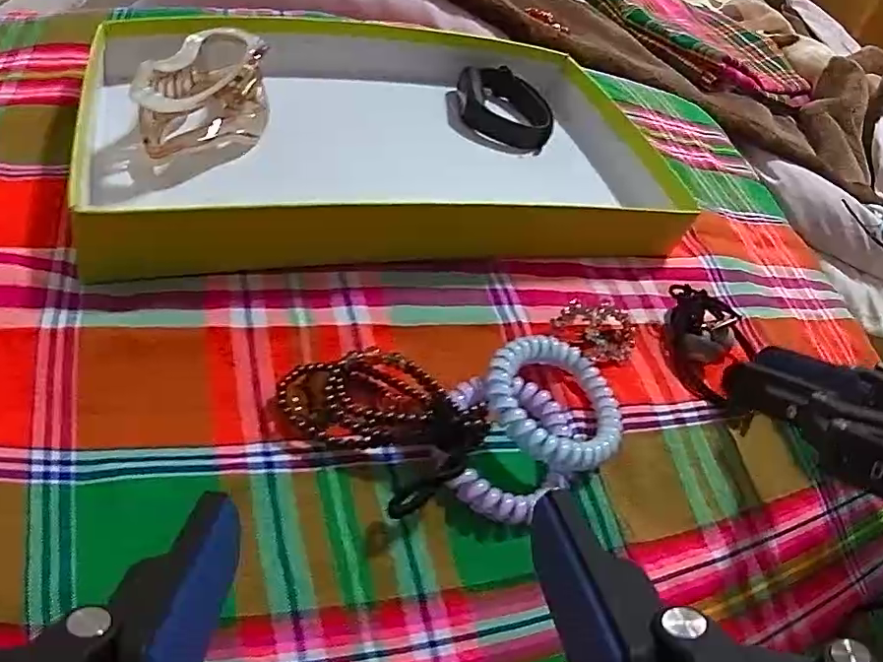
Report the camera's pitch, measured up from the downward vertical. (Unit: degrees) ~43°
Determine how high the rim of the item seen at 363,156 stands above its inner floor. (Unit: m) ~0.030 m
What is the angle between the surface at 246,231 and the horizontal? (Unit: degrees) ~89°
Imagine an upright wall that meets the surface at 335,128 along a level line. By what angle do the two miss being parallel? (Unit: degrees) ~89°
